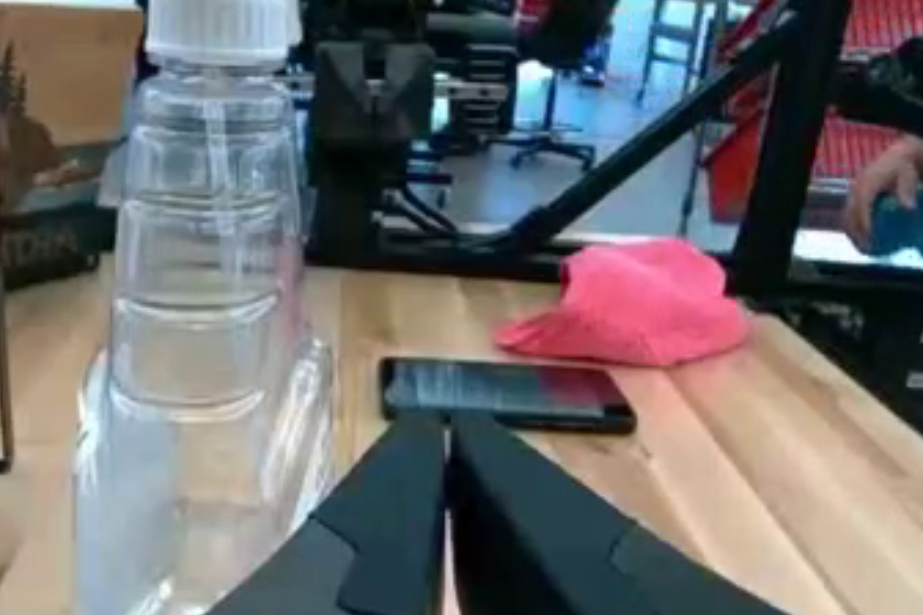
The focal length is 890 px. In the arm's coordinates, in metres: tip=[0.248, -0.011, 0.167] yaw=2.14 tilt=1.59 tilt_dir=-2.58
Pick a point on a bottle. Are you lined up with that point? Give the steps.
Bottle: pixel (201, 163)
Where the gripper would land if lowered straight down: below the picture
Offset right in the picture ≈ -0.047 m
Offset up in the picture ≈ 0.091 m
Picture right, in the arm's axes = (cos(yaw), sin(yaw)) = (cos(2.14), sin(2.14)) = (-0.539, 0.842)
Picture up, in the arm's axes = (-sin(yaw), cos(yaw)) = (-0.842, -0.539)
Move = offset right · picture right + offset up · picture up = -0.047 · (-0.539, 0.842) + 0.091 · (-0.842, -0.539) = (-0.051, -0.089) m
Goal = tip + move = (0.248, -0.011) + (-0.051, -0.089) = (0.197, -0.100) m
Distance to move = √((-0.051)² + (-0.089)²) = 0.103 m
Lined up (within 0.02 m)? 0.103 ≥ 0.02, so no
